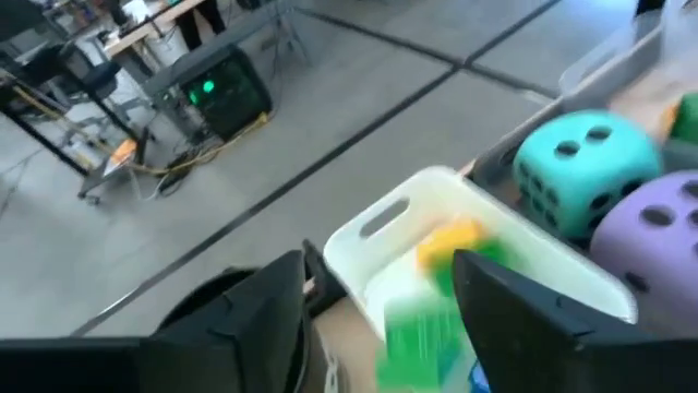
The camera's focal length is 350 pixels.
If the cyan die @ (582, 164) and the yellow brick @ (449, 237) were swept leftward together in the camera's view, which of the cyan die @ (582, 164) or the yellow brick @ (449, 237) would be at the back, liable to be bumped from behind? The cyan die
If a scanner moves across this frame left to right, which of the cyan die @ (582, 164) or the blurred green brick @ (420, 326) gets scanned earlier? The blurred green brick
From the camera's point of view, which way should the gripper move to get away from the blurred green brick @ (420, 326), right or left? Left
